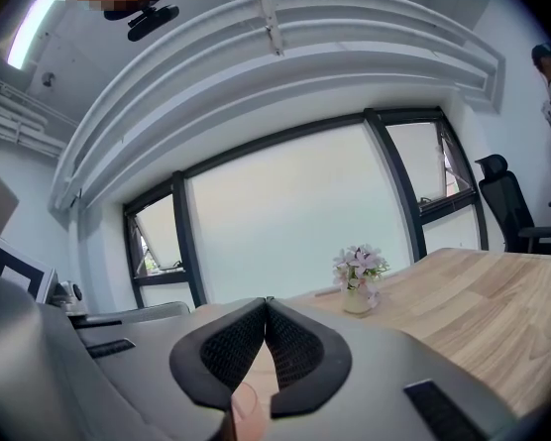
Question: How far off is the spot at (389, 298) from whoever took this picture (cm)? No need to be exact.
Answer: About 38 centimetres.

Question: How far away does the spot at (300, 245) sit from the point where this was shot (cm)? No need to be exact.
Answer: 98 centimetres.

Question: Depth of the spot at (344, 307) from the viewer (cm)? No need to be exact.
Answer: 41 centimetres from the camera.

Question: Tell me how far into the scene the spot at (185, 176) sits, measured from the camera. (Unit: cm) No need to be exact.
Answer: Roughly 115 centimetres from the viewpoint.

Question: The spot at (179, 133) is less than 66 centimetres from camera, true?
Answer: no

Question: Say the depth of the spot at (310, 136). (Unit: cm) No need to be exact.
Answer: It's roughly 103 centimetres from the lens.

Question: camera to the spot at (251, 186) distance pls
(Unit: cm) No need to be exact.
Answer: Approximately 107 centimetres.

